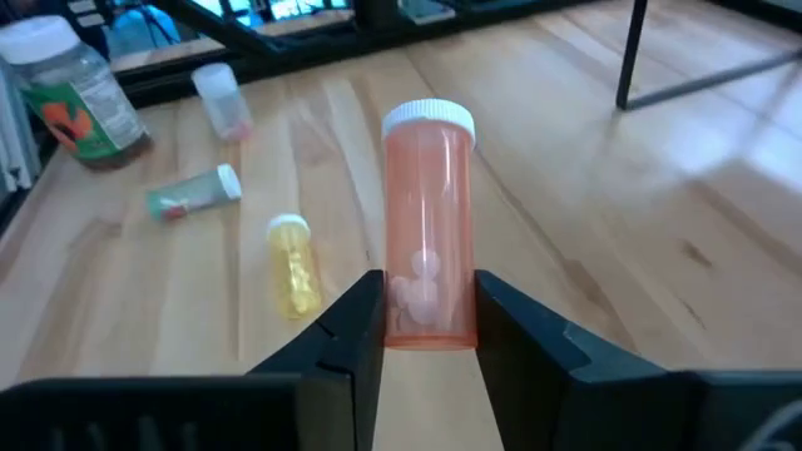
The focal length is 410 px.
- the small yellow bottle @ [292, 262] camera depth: 25.0 cm
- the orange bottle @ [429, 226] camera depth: 9.4 cm
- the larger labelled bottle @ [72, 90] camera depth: 31.1 cm
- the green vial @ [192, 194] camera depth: 30.0 cm
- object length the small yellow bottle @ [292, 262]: 6.5 cm
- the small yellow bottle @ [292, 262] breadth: 2.5 cm
